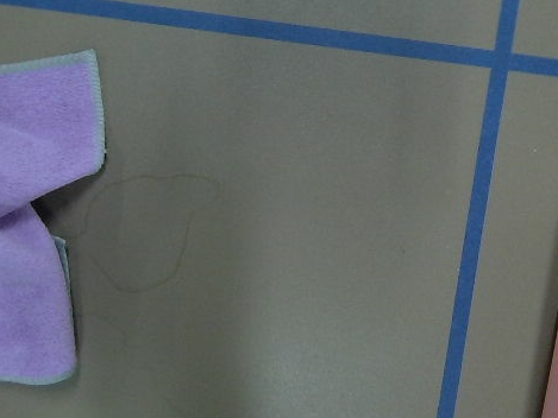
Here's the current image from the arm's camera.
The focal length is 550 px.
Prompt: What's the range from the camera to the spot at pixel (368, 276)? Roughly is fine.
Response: 324 mm

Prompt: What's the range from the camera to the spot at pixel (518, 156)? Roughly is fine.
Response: 322 mm

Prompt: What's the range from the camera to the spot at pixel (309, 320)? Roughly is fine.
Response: 325 mm

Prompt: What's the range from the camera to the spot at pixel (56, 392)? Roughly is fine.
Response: 329 mm

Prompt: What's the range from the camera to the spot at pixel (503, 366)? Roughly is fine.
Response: 324 mm

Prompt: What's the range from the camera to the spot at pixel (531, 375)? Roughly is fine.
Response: 324 mm

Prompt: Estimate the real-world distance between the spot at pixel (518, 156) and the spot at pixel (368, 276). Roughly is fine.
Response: 112 mm

